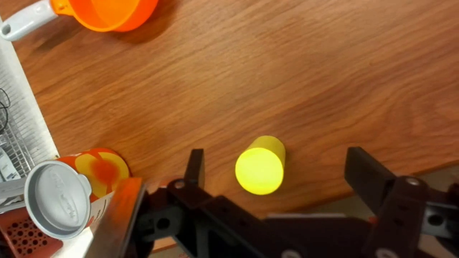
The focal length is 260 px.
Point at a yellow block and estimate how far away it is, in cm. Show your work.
Location: (260, 161)
Endpoints: (236, 162), (283, 167)
Apparent size = √((283 - 236)² + (167 - 162)²) = 47 px
True size ≈ 3.1 cm
Depth = focal length × true size / apparent size = 260 × 3.1 / 47 = 17.1 cm
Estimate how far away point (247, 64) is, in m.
0.219
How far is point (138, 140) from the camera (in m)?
0.254
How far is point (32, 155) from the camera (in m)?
1.245
